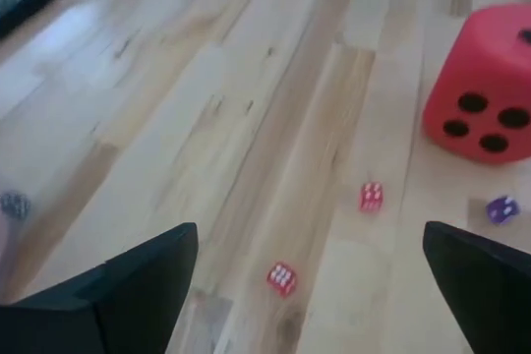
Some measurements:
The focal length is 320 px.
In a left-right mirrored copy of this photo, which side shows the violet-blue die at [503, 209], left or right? left
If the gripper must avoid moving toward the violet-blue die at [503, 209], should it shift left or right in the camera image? left
